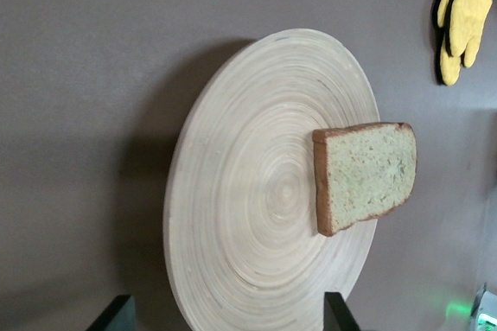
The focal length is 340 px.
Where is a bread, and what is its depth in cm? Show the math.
Position in the image: (365, 175)
Edge pixels: (363, 123), (368, 219)
Apparent span = √((368 - 363)² + (219 - 123)²) = 96 px
Physical span ≈ 11.0 cm
Distance from the camera = focal length × physical span / apparent span = 340 × 11.0 / 96 = 39.0 cm
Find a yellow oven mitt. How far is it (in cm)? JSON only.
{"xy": [461, 15], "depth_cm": 57.0}
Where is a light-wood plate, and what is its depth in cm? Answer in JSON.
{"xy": [249, 214], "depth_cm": 30.0}
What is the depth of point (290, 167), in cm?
33.5
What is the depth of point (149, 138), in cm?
23.9
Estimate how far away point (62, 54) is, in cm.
19.4
